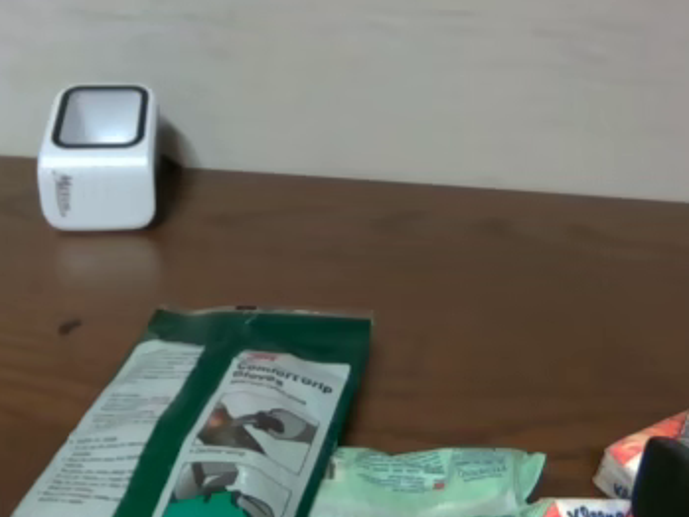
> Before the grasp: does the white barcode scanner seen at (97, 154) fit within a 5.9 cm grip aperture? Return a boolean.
False
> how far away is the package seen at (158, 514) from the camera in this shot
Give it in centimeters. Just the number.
26
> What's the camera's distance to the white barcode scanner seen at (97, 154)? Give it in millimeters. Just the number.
489
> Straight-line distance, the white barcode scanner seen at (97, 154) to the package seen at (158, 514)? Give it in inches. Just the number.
12
